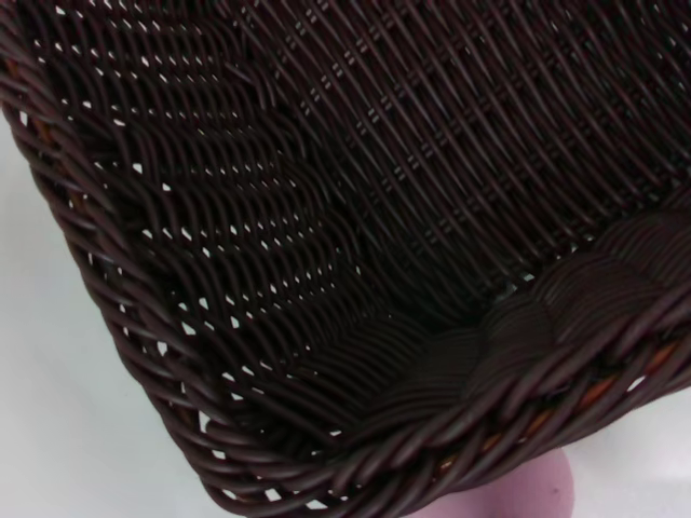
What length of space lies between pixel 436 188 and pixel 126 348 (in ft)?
0.379

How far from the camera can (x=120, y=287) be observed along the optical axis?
0.154m

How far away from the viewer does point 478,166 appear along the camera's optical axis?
21.9cm

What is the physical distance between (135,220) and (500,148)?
119mm

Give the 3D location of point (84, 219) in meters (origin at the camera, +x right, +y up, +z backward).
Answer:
(-0.064, 0.010, -0.158)

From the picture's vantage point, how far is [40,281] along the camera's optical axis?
27.6 cm

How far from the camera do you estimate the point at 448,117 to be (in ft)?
0.726

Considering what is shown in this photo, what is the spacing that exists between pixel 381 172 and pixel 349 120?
22 mm

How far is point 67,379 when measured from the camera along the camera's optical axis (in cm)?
27.7

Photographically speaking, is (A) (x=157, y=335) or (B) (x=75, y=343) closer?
(A) (x=157, y=335)

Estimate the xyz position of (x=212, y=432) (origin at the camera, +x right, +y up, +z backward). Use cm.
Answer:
(-3.1, -3.8, -14.3)

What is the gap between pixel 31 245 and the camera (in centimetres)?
27.6

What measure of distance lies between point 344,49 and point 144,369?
13.5cm

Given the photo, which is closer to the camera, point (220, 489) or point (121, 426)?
point (220, 489)

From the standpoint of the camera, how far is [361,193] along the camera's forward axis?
228mm

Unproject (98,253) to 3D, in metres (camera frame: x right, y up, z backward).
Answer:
(-0.060, 0.002, -0.156)

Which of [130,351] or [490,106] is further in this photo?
[490,106]

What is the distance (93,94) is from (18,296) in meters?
0.135

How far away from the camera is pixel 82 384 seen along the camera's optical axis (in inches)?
10.85

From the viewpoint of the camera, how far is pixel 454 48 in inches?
8.70

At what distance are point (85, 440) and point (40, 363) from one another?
3.8 centimetres
